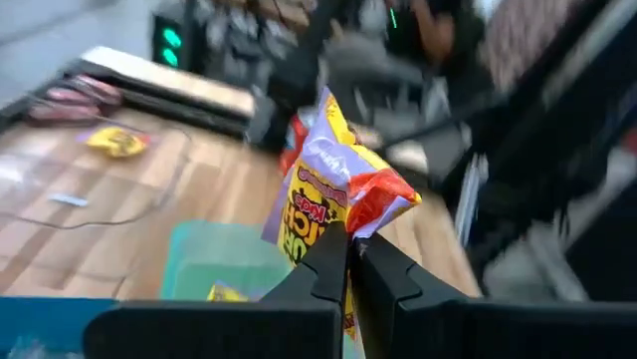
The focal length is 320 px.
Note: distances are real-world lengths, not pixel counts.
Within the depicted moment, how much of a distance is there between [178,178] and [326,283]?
46.6 cm

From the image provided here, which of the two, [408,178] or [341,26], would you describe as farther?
[408,178]

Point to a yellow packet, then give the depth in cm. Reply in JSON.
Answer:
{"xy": [333, 194], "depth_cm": 10.7}

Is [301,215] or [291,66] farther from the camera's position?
[291,66]

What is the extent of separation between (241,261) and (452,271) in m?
0.344

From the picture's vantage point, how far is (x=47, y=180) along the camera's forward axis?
15.73 inches

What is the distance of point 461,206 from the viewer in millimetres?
628

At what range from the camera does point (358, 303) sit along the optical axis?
0.088 metres

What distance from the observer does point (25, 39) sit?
209.6 centimetres

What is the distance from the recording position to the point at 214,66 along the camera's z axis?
7.715 ft

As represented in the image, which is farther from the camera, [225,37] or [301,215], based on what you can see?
[225,37]

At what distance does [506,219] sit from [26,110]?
877mm

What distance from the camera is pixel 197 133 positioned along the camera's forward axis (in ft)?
1.869

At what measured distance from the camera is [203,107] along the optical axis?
60.9 cm

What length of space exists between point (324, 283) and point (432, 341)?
0.024m

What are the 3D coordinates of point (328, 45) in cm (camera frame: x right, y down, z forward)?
(1.3, -21.7, 51.1)

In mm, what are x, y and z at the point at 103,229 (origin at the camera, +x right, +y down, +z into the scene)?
(-258, 57, 379)

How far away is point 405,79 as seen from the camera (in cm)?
188.6
